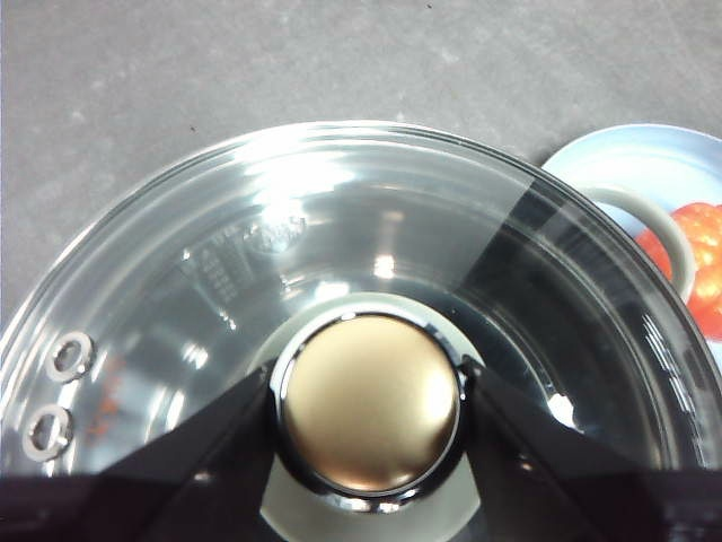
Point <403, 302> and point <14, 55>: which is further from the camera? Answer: point <14, 55>
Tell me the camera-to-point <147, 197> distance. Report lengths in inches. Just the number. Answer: 6.9
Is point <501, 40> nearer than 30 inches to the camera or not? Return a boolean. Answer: True
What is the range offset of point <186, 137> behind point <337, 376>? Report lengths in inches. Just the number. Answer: 10.8
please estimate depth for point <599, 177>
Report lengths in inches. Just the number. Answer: 14.3
